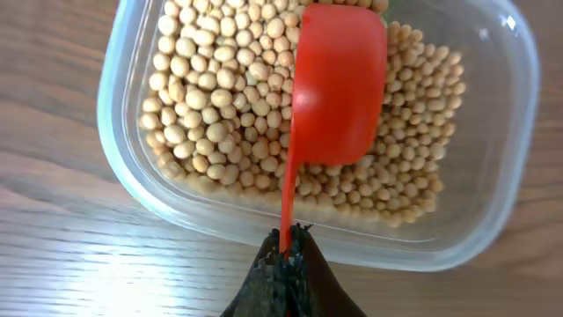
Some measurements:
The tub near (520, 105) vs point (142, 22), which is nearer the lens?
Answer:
Point (142, 22)
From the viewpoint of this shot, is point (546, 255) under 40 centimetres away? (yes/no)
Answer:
Yes
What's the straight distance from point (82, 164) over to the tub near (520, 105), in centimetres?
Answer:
Approx. 21.0 centimetres
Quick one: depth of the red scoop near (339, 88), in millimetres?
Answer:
Approx. 98 millimetres
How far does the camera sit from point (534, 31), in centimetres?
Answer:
Approx. 20.9 centimetres
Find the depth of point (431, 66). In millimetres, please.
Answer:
Approx. 129 millimetres
